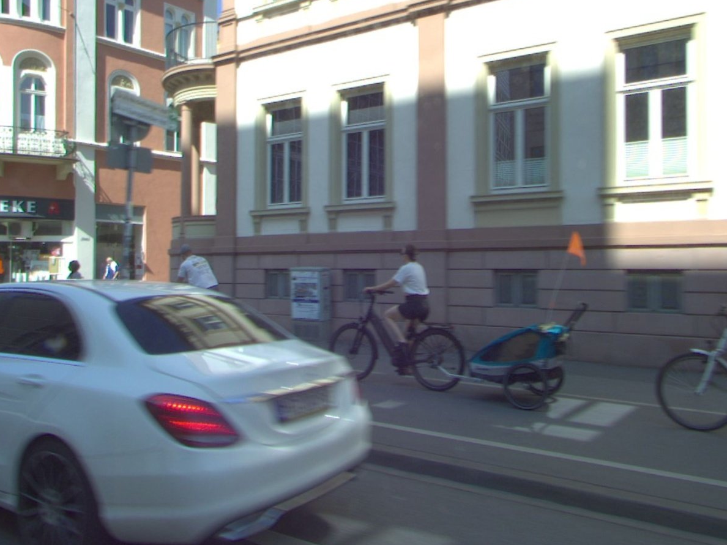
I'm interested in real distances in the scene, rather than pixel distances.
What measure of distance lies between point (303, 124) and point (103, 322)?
9345 mm

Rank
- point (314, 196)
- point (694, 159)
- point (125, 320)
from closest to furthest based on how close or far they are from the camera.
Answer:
point (125, 320) < point (694, 159) < point (314, 196)

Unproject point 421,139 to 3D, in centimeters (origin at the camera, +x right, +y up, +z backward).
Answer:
(102, 226, -1061)

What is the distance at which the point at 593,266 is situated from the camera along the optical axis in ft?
30.0

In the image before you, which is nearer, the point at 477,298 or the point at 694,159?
the point at 694,159

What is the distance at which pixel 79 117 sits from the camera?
73.0 feet

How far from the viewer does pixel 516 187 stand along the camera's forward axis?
9.98 meters

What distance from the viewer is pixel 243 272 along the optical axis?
12887mm

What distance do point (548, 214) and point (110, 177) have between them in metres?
18.9

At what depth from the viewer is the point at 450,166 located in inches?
410

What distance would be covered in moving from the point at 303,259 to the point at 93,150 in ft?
47.7

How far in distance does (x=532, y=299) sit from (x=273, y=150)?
250 inches

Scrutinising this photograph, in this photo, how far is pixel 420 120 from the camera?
34.8 feet

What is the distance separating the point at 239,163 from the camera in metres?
13.0

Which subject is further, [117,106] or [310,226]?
[310,226]

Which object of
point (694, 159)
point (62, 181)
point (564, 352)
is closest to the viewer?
point (564, 352)

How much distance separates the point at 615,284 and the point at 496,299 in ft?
6.14

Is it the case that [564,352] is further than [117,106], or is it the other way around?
[117,106]

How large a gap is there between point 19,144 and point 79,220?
10.6 feet

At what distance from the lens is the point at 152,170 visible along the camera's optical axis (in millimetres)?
7888

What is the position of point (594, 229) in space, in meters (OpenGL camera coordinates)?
(3.51, 0.63, -9.17)

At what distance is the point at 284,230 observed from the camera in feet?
40.6

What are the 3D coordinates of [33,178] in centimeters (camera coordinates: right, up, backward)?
(-1186, 327, -2138)
